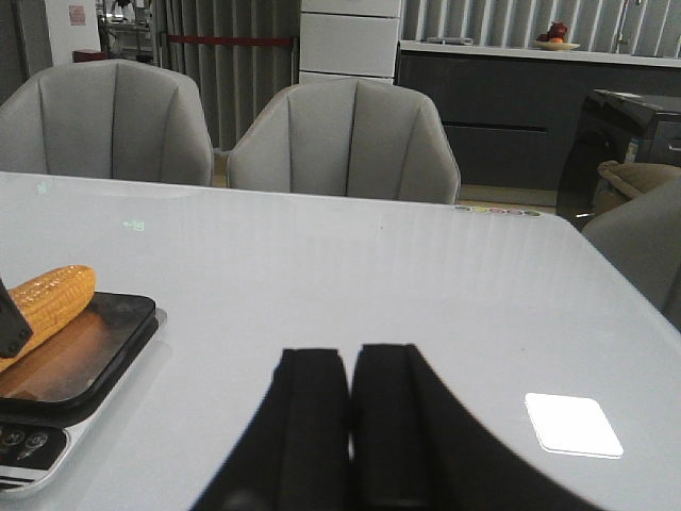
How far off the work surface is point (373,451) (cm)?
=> 20.4
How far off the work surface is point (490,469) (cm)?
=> 20.9
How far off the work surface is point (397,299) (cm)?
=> 0.0
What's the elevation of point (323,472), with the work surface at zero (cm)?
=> 20.6
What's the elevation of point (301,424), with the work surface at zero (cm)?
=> 20.3
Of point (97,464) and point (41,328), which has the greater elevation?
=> point (41,328)
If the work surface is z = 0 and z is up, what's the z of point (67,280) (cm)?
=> 7.1
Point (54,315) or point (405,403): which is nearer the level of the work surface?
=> point (54,315)
